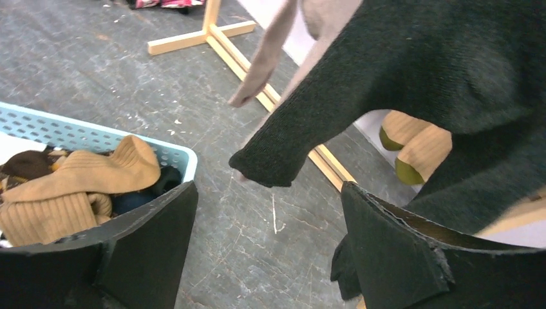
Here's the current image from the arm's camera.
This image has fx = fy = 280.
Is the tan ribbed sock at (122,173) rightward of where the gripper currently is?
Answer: Nope
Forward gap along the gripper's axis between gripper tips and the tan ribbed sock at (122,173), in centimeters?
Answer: 12.3 cm
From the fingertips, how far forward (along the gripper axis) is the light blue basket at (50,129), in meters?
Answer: 0.164 m
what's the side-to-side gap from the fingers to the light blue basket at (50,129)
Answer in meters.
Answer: Left by 0.278 m
